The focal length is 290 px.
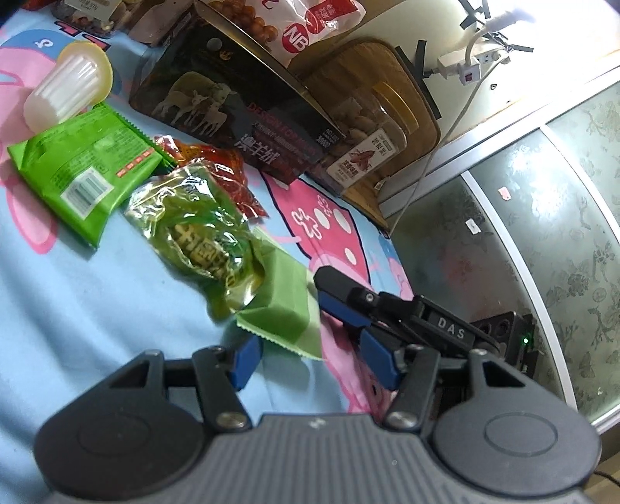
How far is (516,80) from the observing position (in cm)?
46.2

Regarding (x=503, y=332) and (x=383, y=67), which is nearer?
(x=503, y=332)

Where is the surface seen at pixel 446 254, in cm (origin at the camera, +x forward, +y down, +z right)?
(61.1, -2.8, 29.5)

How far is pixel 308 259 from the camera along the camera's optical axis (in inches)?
10.05

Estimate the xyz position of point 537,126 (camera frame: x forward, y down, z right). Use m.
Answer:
(0.496, -0.349, 0.549)

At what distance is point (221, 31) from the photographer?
13.5 centimetres

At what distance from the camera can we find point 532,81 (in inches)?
18.11

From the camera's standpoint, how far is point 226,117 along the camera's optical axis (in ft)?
0.658

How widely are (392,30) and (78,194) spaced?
493 millimetres

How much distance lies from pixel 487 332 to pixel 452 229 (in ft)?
1.469

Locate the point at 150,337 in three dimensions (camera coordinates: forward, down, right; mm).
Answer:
(106, 30, -70)

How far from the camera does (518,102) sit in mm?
520

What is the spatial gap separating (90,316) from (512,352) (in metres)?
0.265

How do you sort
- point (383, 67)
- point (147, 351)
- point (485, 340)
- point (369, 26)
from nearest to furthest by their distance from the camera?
point (147, 351)
point (485, 340)
point (369, 26)
point (383, 67)

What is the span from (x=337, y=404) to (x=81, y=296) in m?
0.170

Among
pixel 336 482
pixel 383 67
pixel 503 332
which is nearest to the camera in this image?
pixel 336 482

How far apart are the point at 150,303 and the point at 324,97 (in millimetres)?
437

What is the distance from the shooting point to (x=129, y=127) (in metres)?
0.120

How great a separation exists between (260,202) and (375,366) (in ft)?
0.564

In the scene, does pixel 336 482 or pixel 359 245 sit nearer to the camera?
pixel 336 482

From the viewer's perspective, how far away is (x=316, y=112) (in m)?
0.233

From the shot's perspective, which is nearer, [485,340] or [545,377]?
[485,340]

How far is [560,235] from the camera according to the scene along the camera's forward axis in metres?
0.458
